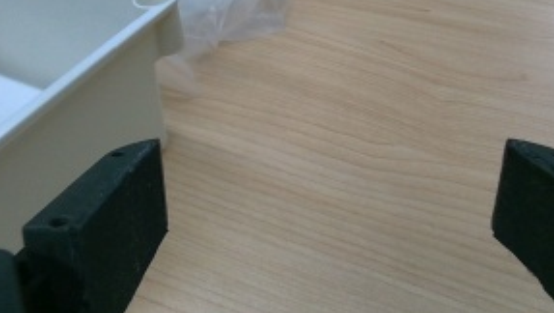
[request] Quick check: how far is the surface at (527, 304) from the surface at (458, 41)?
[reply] I'd say 7.5in.
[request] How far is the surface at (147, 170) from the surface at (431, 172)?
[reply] The distance is about 6.6in.
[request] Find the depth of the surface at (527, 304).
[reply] The surface at (527, 304) sits about 6.8in away.
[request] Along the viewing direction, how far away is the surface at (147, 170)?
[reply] That's 3.5in.
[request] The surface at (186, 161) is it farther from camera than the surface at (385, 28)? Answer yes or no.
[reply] No.
